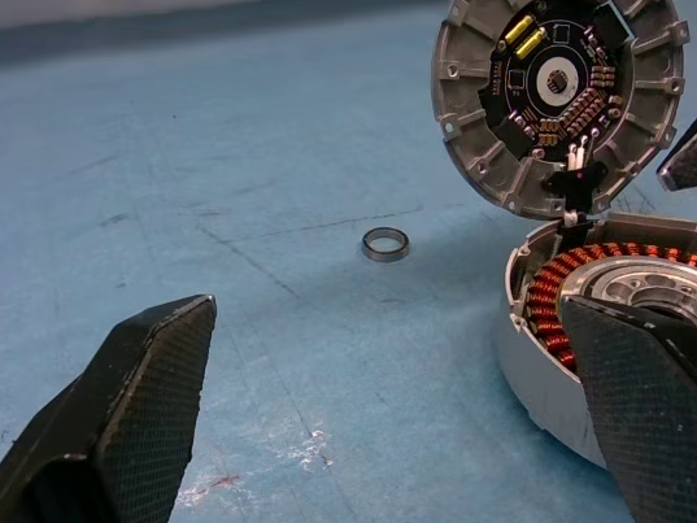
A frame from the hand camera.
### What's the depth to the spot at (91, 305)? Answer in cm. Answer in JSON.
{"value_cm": 19.3}

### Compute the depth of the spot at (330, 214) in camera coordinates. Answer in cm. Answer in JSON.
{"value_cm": 24.2}

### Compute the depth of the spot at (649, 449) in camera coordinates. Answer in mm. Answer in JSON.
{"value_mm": 76}

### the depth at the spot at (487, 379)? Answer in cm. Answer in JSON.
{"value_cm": 16.6}

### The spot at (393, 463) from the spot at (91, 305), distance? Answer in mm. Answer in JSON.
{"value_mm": 128}

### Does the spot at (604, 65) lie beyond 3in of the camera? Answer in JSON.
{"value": true}

